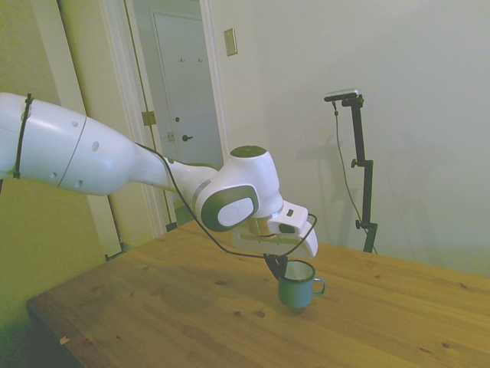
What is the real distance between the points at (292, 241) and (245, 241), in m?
0.116
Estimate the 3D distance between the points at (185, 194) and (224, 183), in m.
0.110
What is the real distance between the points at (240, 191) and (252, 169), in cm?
4.7
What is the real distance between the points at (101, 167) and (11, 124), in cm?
10.9
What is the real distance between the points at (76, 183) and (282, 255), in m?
0.441
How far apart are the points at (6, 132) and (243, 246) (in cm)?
49.0
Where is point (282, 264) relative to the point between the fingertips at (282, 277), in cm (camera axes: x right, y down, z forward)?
-0.5, -4.5, -4.4
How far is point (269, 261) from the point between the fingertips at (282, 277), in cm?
6.7
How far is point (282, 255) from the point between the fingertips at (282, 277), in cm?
9.0
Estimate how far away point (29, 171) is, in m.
0.389
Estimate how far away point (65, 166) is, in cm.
39.7
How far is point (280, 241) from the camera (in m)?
0.651
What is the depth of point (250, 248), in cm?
70.2
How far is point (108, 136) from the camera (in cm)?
42.6
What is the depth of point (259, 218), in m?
0.603
